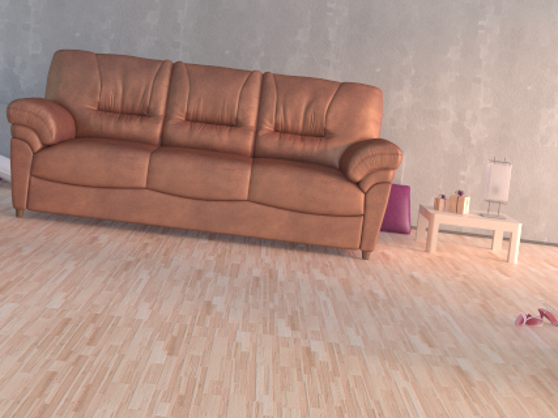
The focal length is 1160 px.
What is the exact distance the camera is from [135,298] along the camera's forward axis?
4.62 m

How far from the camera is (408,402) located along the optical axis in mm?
3602

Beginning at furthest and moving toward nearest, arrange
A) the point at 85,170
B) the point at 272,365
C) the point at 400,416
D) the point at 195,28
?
the point at 195,28 > the point at 85,170 > the point at 272,365 > the point at 400,416

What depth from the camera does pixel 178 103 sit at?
6.97 meters

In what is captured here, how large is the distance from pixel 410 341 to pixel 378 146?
79.8 inches

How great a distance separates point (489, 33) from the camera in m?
7.99

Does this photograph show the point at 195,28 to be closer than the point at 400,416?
No

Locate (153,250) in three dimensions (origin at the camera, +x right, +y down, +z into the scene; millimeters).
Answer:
(-632, 205, 5849)

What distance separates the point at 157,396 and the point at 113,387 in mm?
136

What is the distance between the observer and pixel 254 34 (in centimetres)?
797

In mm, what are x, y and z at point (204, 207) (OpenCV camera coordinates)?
(-408, -12, 6350)

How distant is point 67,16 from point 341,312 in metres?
3.95

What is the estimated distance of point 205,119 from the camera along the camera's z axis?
701cm

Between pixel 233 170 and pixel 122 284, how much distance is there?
1.59 m

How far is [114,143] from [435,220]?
6.47ft

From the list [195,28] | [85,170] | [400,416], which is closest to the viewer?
[400,416]

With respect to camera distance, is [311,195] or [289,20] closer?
[311,195]

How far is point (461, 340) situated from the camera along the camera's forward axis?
462 cm

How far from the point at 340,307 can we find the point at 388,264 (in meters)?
1.43

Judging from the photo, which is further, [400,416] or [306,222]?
[306,222]

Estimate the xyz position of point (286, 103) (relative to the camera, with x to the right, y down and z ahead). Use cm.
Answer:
(5, -64, 700)

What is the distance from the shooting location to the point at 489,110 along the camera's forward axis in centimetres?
804

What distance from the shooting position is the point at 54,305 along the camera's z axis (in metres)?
4.32
